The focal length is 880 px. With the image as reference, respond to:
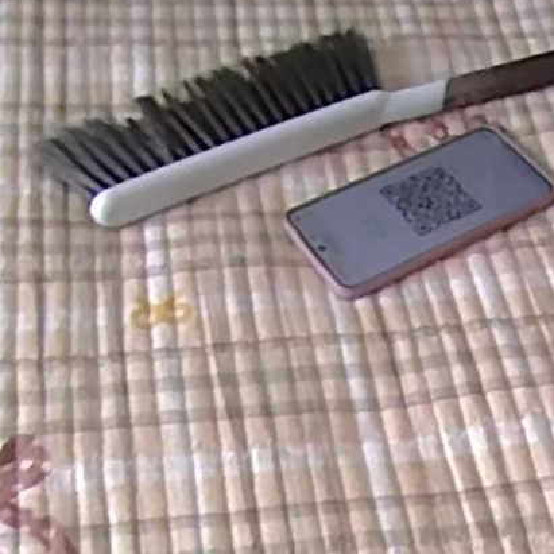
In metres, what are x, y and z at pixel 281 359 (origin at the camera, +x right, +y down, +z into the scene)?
(0.002, 0.046, 0.498)

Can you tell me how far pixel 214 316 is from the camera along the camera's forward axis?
20.41 inches

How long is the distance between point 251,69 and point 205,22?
0.08 m

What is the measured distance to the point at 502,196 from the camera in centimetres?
56.3

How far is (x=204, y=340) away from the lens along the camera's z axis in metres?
0.51

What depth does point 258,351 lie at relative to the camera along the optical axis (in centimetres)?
50.1

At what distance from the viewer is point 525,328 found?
19.58 inches

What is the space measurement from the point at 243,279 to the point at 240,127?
0.12 m

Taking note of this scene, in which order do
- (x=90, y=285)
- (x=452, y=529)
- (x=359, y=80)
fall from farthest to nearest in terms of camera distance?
(x=359, y=80) > (x=90, y=285) > (x=452, y=529)

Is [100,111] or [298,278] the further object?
[100,111]

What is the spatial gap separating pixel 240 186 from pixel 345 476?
218 mm

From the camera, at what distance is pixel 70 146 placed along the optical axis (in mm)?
581

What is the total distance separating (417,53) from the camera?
0.66 m

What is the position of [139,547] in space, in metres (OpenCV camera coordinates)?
(-0.068, 0.134, 0.436)

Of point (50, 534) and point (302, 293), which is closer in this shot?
point (50, 534)

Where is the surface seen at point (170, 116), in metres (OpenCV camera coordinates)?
(-0.067, -0.102, 0.599)

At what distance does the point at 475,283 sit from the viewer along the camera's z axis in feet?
1.71

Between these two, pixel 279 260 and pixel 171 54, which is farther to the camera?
pixel 171 54

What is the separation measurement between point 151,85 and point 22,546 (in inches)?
12.93

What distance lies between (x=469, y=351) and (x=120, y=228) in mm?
230

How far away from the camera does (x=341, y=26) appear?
0.67 meters

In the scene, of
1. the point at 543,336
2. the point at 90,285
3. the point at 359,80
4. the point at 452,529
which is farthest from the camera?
the point at 359,80

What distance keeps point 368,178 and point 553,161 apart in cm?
12.4
